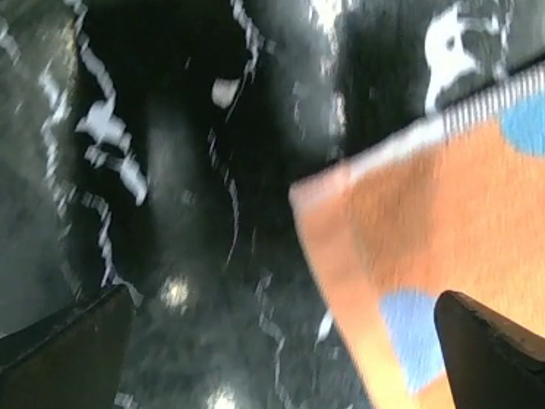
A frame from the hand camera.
Compute the depth of pixel (457, 8) in camera coordinates. Roughly is fine.
It's 138 millimeters away.
What's the distance to pixel (47, 131) from the camera position? Roughly is fine.
Its depth is about 143 millimeters.
For my depth test, please say which of pixel (419, 383) and pixel (249, 132) is the farther object.
It would be pixel (419, 383).
What's the depth to pixel (364, 120)? Roughly is fine.
Roughly 147 millimeters from the viewpoint.
